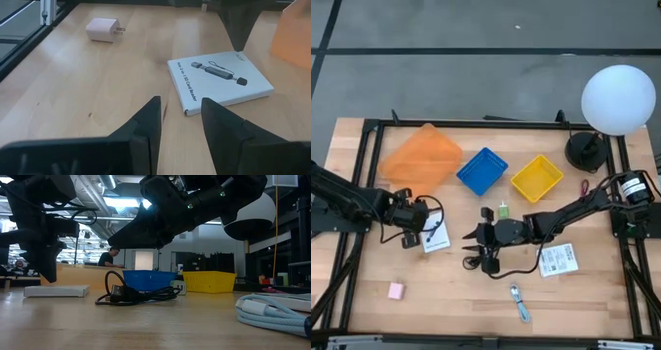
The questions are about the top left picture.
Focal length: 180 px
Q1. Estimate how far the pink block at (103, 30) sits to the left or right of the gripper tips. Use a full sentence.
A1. Relative to the jaws, the side-to-side position of the pink block at (103, 30) is 12.1 centimeters to the left.

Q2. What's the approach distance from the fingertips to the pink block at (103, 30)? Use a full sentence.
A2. To be level with the pink block at (103, 30), the gripper must still advance 19.8 centimeters.

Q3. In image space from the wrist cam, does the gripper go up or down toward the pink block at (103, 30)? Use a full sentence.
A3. Going by the hand-eye camera, the hand must shift toward the pink block at (103, 30) up.

